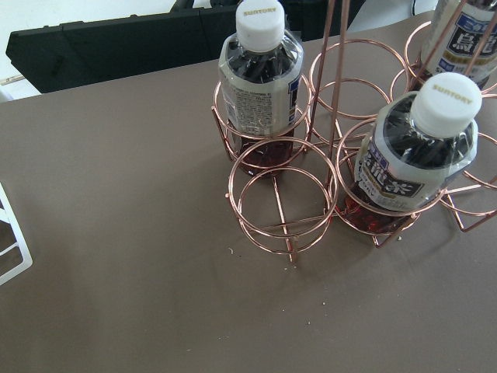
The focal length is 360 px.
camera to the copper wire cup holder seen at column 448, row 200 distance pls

0.381 m

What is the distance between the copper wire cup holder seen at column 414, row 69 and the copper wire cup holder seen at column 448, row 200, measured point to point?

0.142 m

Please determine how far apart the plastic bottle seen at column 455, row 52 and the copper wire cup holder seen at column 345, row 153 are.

0.151 m

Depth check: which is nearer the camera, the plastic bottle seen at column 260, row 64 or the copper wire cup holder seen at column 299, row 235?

The plastic bottle

